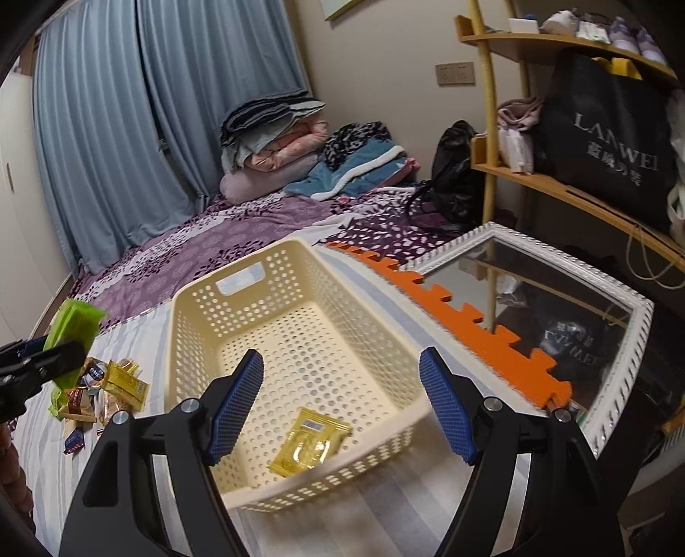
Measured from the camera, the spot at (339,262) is 19.0 inches away.
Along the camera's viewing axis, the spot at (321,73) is 49.9 inches out.
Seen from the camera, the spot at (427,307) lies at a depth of 13.2 inches.
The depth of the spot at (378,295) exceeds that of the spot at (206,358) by 3.2 inches.
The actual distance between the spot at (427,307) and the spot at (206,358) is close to 11.6 inches.
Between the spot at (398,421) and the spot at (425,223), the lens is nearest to the spot at (398,421).
